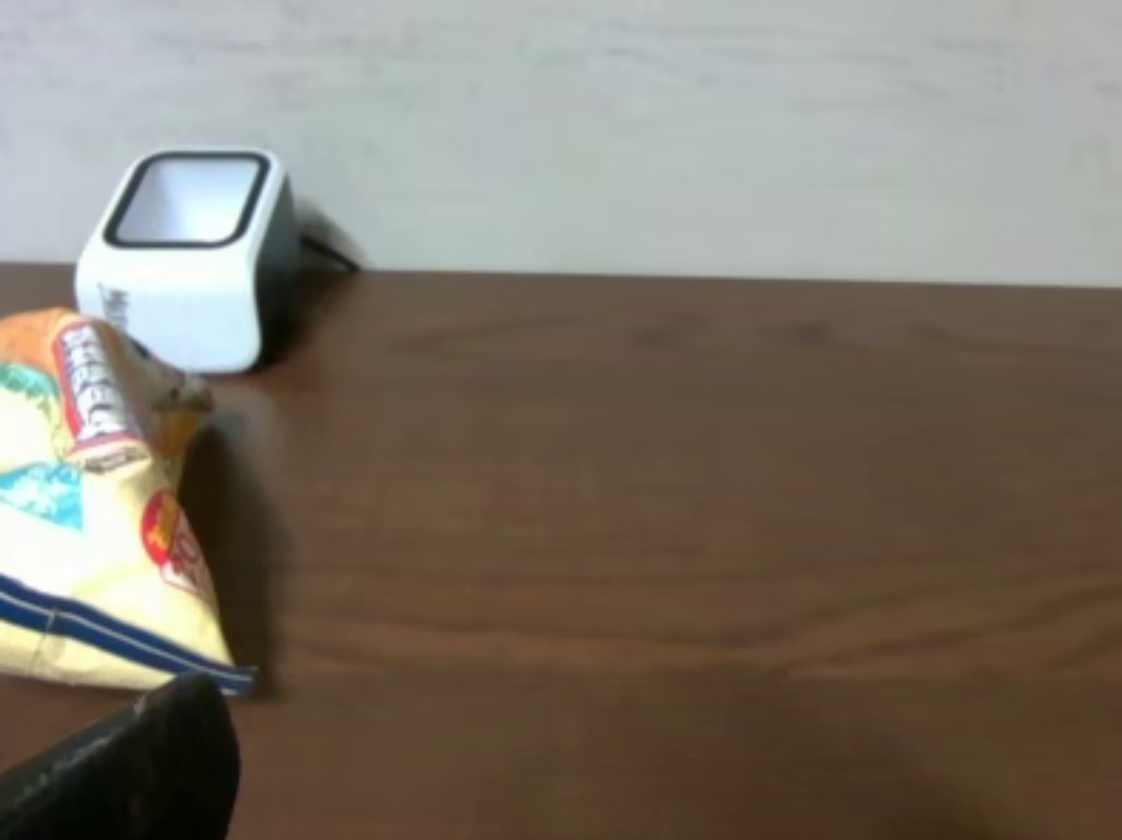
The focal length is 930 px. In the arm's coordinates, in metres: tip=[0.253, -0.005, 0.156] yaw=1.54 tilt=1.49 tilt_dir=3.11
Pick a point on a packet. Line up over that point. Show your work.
Packet: at (24, 562)
Where the gripper would land: below the picture
Error right in the picture ≈ -0.209 m
Error up in the picture ≈ 0.161 m
Picture right, in the arm's axes = (cos(yaw), sin(yaw)) = (cos(1.54), sin(1.54)) = (0.031, 1.000)
Picture up, in the arm's axes = (-sin(yaw), cos(yaw)) = (-1.000, 0.031)
Move = error right × picture right + error up × picture up = -0.209 × (0.031, 1.000) + 0.161 × (-1.000, 0.031) = (-0.167, -0.204) m
Goal = tip + move = (0.253, -0.005) + (-0.167, -0.204) = (0.086, -0.209) m
Length of the move = √((-0.167)² + (-0.204)²) = 0.264 m
Lined up to begin with (within 0.02 m)? 0.264 ≥ 0.02, so no
